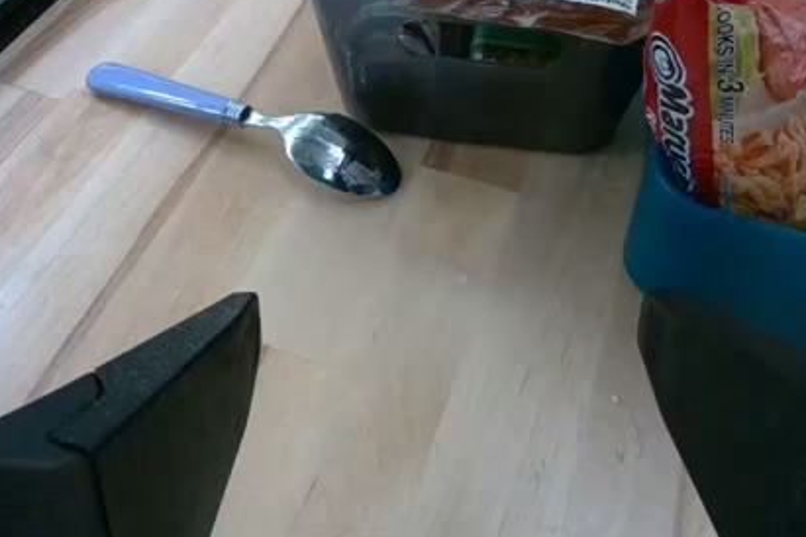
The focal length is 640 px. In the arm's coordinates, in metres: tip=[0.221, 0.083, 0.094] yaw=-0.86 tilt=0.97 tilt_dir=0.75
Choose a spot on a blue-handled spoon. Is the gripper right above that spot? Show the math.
Blue-handled spoon: at (342, 153)
Where the gripper would land: (444, 472)
Offset right in the image ≈ -0.037 m
Offset up in the image ≈ 0.121 m
Image right, in the arm's axes = (cos(yaw), sin(yaw)) = (cos(-0.86), sin(-0.86)) = (0.652, -0.758)
Image up, in the arm's axes = (-sin(yaw), cos(yaw)) = (0.758, 0.652)
Move = offset right × image right + offset up × image up = -0.037 × (0.652, -0.758) + 0.121 × (0.758, 0.652) = (0.068, 0.107) m
New position = tip + move = (0.221, 0.083) + (0.068, 0.107) = (0.289, 0.190) m
Distance to move = √(0.068² + 0.107²) = 0.127 m
Lined up (within 0.02 m)? 0.127 ≥ 0.02, so no
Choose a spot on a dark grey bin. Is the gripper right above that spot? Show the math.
Dark grey bin: at (487, 93)
Where the gripper would land: (444, 472)
Offset right in the image ≈ 0.022 m
Offset up in the image ≈ 0.129 m
Image right, in the arm's axes = (cos(yaw), sin(yaw)) = (cos(-0.86), sin(-0.86)) = (0.652, -0.758)
Image up, in the arm's axes = (-sin(yaw), cos(yaw)) = (0.758, 0.652)
Move = offset right × image right + offset up × image up = 0.022 × (0.652, -0.758) + 0.129 × (0.758, 0.652) = (0.112, 0.067) m
New position = tip + move = (0.221, 0.083) + (0.112, 0.067) = (0.333, 0.150) m
Distance to move = √(0.112² + 0.067²) = 0.131 m
Lined up (within 0.02 m)? 0.131 ≥ 0.02, so no
